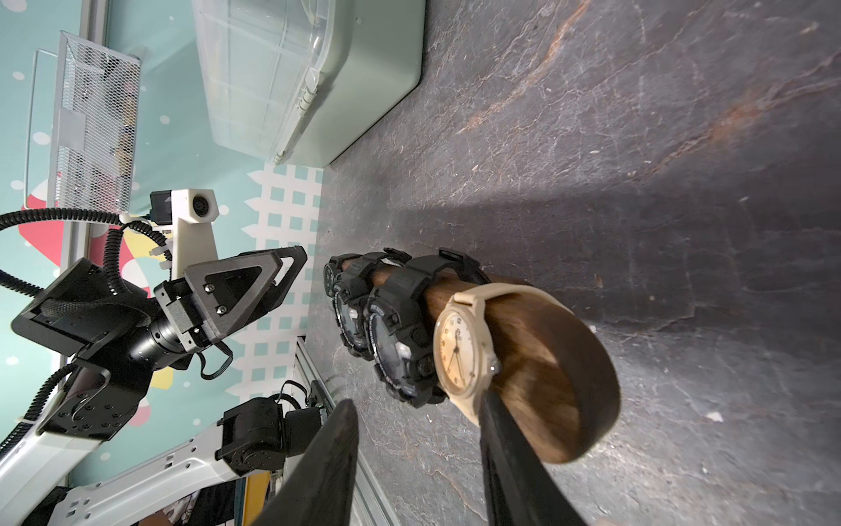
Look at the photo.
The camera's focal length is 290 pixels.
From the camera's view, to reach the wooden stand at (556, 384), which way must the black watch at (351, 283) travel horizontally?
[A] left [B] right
[B] right
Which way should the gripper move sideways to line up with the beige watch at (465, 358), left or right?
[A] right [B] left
[A] right
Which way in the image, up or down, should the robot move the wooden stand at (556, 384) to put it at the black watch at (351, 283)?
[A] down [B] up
[B] up
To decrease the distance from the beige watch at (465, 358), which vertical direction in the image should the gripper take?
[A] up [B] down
[A] up
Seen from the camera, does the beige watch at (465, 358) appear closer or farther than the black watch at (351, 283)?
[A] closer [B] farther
[A] closer
